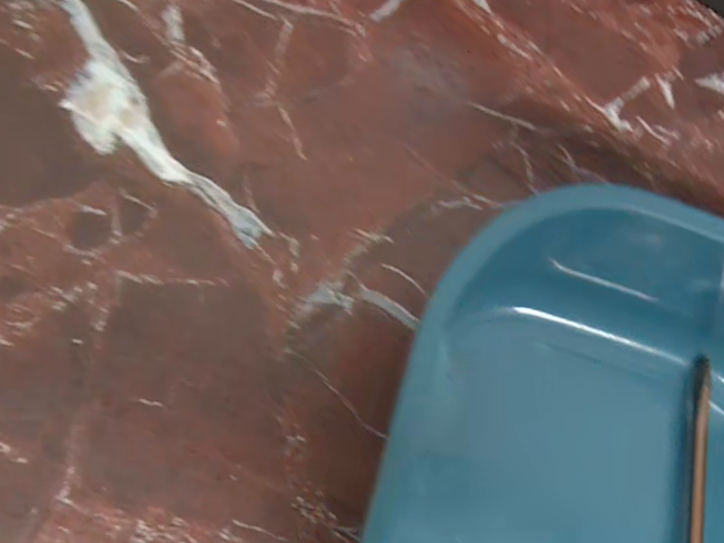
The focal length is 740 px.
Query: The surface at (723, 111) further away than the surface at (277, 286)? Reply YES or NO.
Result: YES
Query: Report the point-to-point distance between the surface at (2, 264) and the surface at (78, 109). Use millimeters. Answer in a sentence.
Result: The surface at (2, 264) and the surface at (78, 109) sit about 47 millimetres from each other.
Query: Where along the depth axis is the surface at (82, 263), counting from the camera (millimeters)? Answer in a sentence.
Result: The distance from the camera to the surface at (82, 263) is 219 millimetres.
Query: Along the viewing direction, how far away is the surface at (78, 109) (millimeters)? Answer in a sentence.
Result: The camera sees the surface at (78, 109) at a depth of 229 millimetres.
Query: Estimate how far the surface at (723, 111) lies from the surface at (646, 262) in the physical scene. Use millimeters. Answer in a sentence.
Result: The real-world distance between the surface at (646, 262) and the surface at (723, 111) is approximately 98 millimetres.
